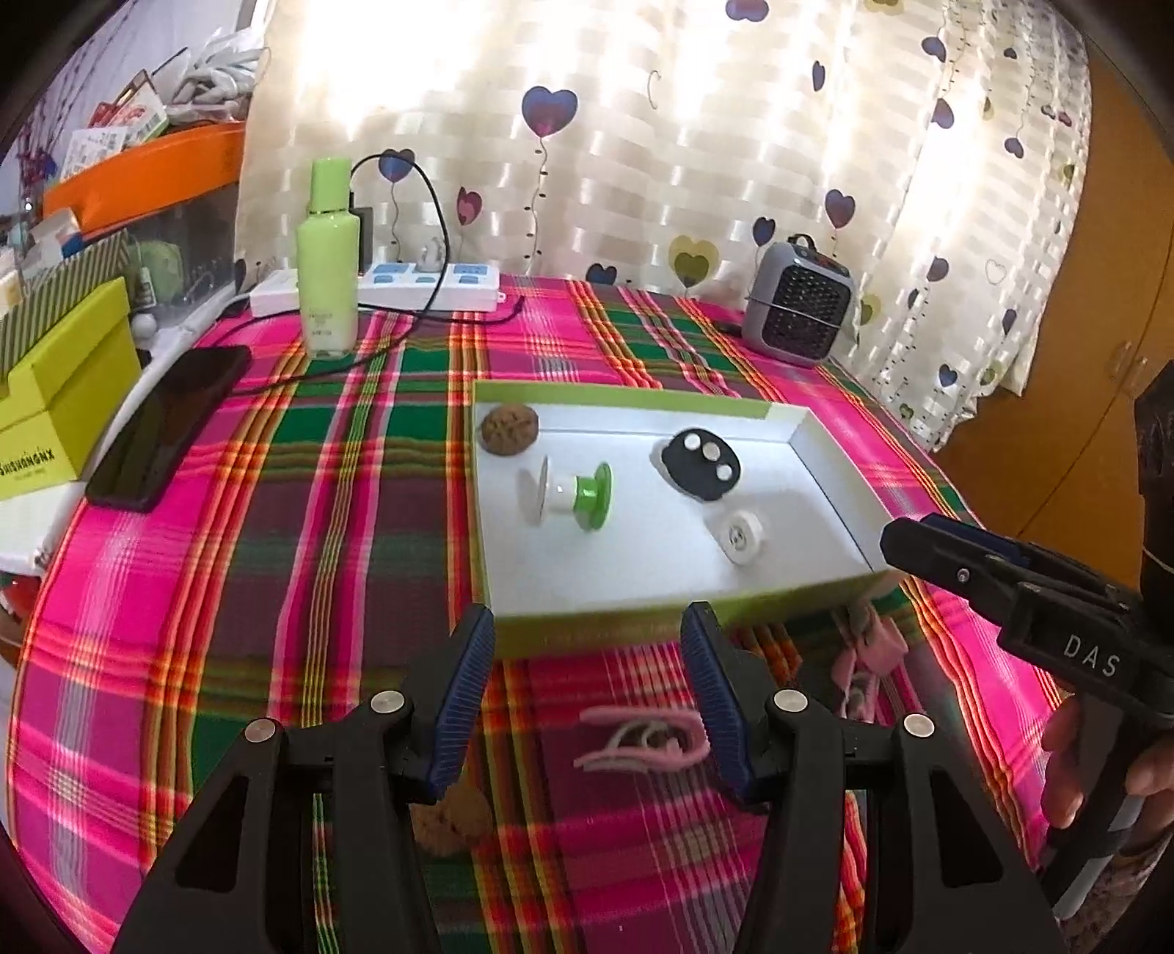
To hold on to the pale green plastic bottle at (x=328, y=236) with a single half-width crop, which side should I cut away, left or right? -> Right.
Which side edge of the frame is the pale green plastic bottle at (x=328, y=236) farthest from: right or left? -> Right.
